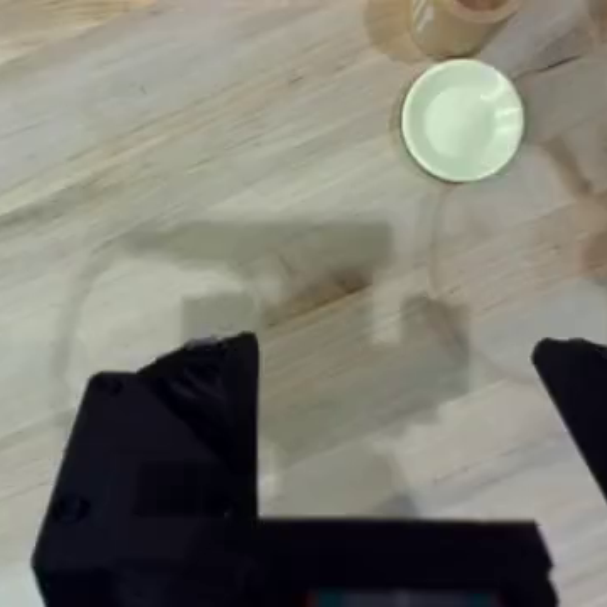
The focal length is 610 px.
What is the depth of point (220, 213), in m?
0.41
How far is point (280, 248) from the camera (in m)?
0.41
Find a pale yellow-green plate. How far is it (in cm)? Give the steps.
Pixel: (461, 125)
Edges: (462, 59), (462, 181)
Size in pixels = 181 - 59 = 122 px
Real size ≈ 7.8 cm
Distance = focal length * real size / size in pixels = 610 * 7.8 / 122 = 39.0 cm
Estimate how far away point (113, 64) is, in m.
0.41
